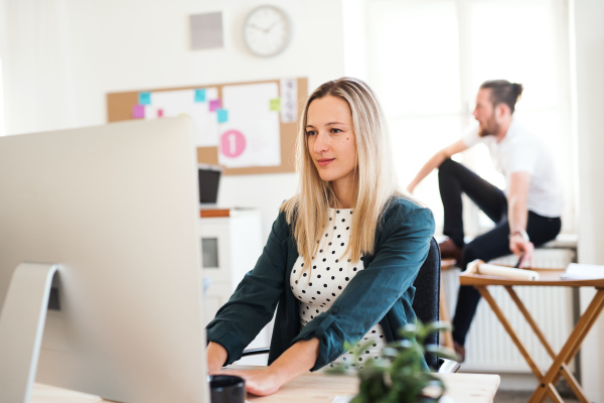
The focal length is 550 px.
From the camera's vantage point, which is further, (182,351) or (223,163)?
(223,163)

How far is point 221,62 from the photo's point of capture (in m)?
3.47

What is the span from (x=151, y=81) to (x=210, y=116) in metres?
0.48

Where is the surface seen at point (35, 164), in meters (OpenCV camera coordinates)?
(-0.38, -0.05, 0.80)

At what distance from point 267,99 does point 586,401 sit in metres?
2.31

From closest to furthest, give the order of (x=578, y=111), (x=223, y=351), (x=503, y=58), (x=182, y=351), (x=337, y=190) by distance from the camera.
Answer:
(x=182, y=351) < (x=223, y=351) < (x=337, y=190) < (x=578, y=111) < (x=503, y=58)

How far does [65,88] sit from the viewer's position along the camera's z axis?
12.1ft

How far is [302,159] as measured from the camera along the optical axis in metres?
1.56

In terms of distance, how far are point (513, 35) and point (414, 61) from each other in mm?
606

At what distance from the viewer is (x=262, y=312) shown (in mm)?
1381

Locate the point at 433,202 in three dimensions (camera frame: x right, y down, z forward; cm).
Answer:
(85, 0, 357)

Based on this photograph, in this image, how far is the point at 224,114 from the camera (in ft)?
11.4

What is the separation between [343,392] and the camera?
0.97 meters

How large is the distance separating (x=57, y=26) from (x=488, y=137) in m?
2.83

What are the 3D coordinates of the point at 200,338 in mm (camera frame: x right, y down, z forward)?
(-126, 169, 689)

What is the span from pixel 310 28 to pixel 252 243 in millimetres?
1324

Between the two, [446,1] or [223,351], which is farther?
[446,1]

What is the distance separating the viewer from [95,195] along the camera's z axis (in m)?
0.74

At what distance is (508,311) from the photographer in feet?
10.3

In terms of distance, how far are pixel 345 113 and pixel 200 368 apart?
0.91 metres

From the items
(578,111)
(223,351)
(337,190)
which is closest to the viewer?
(223,351)

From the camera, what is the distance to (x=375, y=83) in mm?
3652

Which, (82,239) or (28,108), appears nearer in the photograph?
(82,239)
